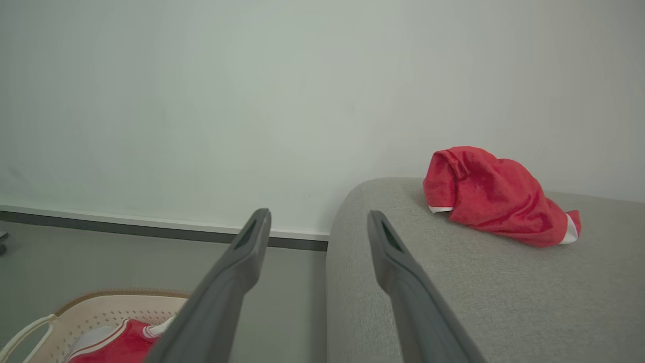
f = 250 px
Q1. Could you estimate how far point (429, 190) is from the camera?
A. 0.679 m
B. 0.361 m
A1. B. 0.361 m

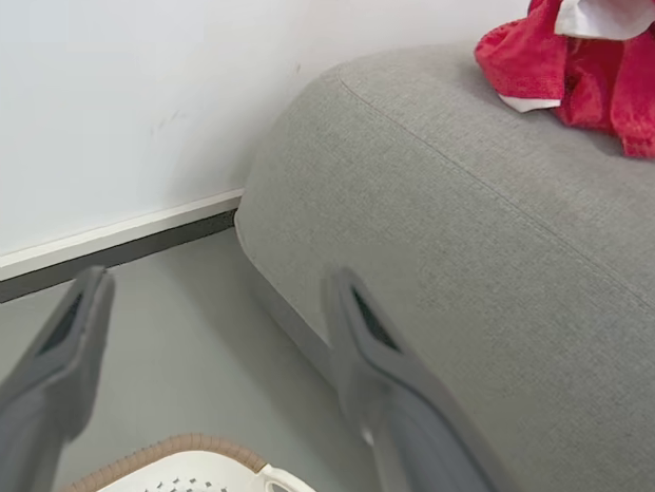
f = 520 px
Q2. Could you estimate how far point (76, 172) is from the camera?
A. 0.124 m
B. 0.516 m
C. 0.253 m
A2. B. 0.516 m

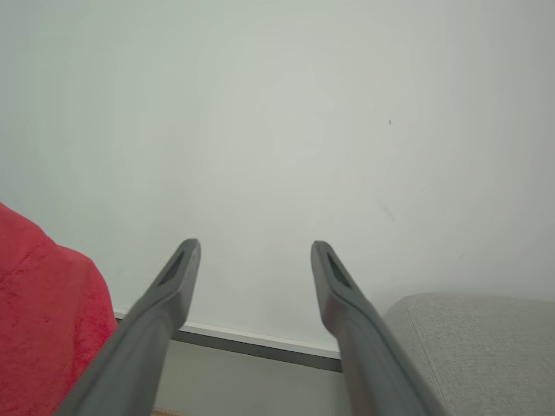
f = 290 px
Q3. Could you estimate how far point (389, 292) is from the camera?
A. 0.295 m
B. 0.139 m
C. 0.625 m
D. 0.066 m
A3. C. 0.625 m

